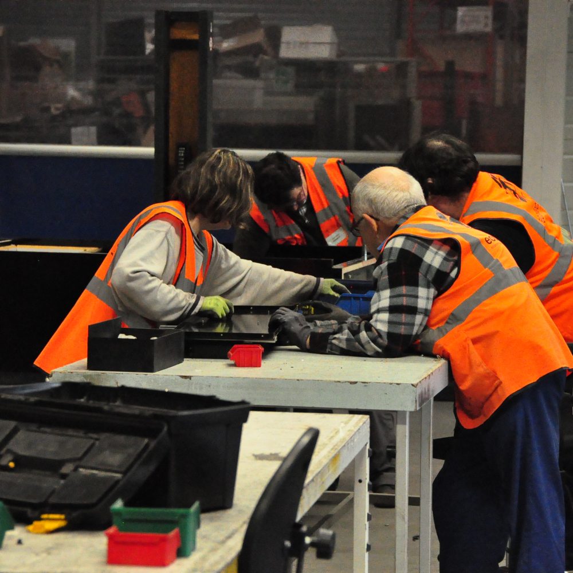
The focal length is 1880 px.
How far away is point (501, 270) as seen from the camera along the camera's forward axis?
16.4 ft

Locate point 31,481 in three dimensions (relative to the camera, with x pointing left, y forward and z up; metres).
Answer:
(0.35, 2.58, -0.27)

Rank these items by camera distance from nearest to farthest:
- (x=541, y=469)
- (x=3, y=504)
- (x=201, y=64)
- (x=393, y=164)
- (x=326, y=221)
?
1. (x=3, y=504)
2. (x=541, y=469)
3. (x=201, y=64)
4. (x=326, y=221)
5. (x=393, y=164)

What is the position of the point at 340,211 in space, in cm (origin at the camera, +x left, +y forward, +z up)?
(-28, 965, 39)

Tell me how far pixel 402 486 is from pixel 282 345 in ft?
3.22

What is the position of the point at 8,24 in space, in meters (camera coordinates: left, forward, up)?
(2.06, 13.87, 1.94)

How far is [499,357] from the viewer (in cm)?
486

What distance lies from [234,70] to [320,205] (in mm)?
4083

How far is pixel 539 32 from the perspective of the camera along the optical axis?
1252 centimetres

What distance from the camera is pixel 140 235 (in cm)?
567

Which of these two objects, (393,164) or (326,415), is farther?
(393,164)

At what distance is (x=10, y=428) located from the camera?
271 cm

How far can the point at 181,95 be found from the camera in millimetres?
7934

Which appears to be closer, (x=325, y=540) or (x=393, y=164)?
(x=325, y=540)

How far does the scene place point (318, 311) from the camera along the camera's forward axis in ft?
20.3

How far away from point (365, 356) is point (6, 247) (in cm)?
498

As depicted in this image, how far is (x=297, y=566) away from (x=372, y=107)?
1076 centimetres

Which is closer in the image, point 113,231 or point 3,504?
point 3,504

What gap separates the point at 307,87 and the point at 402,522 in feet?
29.3

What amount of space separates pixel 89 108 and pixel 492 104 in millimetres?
2943

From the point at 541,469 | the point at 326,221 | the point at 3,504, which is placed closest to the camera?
the point at 3,504

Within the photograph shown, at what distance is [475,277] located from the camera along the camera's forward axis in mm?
4961

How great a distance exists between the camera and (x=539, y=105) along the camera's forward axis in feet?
41.2
